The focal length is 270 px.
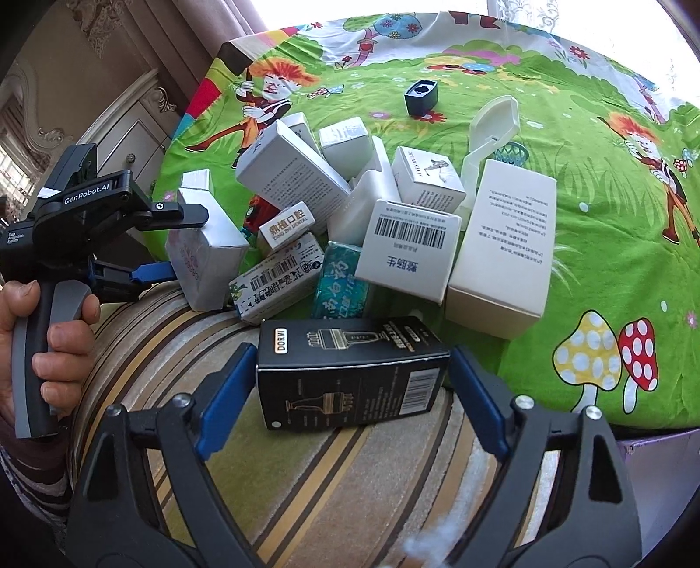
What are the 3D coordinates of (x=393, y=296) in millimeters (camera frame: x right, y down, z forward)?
(27, 17, 180)

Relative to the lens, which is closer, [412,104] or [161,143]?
[412,104]

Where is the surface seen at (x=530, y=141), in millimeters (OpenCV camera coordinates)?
(181, -134, 211)

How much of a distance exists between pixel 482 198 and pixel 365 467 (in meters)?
0.15

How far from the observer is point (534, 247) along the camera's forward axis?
0.12m

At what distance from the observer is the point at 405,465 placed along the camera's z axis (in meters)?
0.09

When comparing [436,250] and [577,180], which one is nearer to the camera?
[436,250]

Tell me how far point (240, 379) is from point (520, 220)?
0.509 feet

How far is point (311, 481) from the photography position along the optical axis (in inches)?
3.48

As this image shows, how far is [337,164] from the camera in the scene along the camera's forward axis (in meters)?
0.22

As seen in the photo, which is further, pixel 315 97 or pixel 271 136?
pixel 315 97

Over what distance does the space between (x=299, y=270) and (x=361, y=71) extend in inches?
15.70

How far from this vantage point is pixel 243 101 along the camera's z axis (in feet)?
1.15

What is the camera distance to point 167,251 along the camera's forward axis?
20.8 cm

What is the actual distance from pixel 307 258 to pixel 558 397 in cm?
19.4

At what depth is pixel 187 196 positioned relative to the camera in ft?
0.65

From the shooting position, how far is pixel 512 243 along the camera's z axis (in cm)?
12.1
